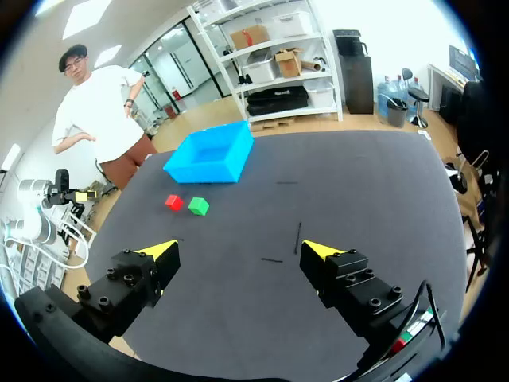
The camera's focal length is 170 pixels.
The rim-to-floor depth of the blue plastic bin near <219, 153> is 7.2 centimeters.
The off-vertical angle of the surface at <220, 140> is 5°.
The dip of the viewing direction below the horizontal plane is 47°.
